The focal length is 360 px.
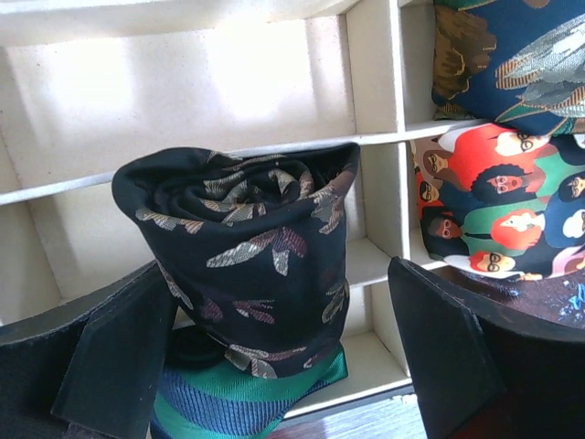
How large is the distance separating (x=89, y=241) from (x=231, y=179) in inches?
3.60

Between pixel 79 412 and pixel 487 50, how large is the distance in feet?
0.555

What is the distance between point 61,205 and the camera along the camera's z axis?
0.163m

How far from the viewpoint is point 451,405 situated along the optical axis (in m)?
0.094

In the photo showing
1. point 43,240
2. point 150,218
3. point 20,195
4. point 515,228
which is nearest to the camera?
point 150,218

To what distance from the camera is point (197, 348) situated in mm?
140

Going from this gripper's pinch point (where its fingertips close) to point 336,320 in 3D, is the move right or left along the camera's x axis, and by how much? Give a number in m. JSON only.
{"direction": "right", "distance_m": 0.020}

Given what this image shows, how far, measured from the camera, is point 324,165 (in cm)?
13.7

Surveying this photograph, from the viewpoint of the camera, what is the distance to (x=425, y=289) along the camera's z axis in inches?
4.34

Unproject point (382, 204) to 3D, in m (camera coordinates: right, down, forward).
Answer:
(0.042, -0.008, 0.169)

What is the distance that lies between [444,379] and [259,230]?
65 mm

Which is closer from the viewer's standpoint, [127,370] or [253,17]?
[127,370]

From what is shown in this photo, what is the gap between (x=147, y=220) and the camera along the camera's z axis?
92mm

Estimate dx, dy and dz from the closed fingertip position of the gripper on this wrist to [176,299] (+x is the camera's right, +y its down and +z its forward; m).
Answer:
(-0.034, 0.007, -0.035)

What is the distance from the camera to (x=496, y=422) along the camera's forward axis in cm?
7.6

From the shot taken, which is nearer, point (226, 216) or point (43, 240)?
point (226, 216)

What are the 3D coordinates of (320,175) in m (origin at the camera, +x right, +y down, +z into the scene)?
(0.010, -0.017, 0.134)

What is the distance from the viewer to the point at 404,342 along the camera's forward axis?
131 mm

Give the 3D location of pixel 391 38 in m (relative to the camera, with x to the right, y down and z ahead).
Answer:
(0.037, -0.068, 0.133)

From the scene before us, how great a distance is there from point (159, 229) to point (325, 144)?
0.240ft

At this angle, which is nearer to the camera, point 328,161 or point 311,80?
point 328,161

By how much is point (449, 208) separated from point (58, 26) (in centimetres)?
17.0

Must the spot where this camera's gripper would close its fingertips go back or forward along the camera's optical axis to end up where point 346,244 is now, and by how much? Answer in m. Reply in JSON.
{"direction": "forward", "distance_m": 0.046}

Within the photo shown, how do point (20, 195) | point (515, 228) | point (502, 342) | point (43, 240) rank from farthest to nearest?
point (43, 240), point (515, 228), point (20, 195), point (502, 342)

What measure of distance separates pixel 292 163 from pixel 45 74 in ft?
0.371

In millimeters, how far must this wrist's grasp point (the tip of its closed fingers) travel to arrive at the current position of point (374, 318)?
85

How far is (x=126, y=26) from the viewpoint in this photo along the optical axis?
139 millimetres
